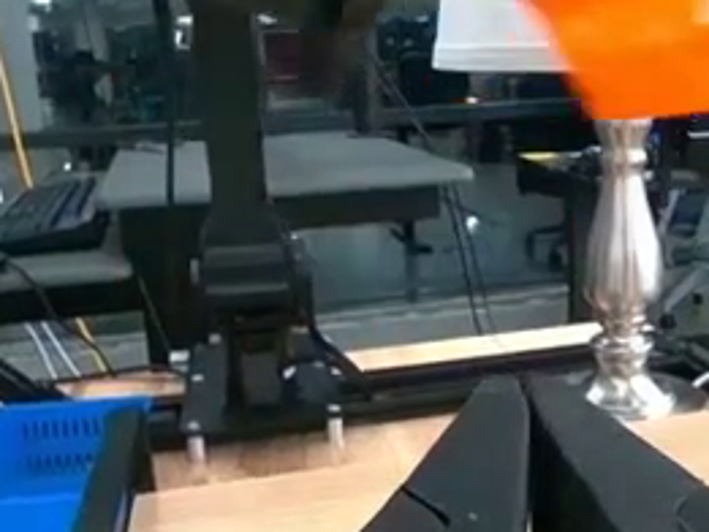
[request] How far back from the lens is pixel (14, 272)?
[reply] 110.3 cm
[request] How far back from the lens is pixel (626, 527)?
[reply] 6.6 cm
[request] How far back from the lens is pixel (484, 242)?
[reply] 359.6 cm
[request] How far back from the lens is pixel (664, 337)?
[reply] 81.8 cm
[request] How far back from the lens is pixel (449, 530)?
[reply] 6.7 cm
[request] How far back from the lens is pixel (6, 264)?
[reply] 110.9 cm
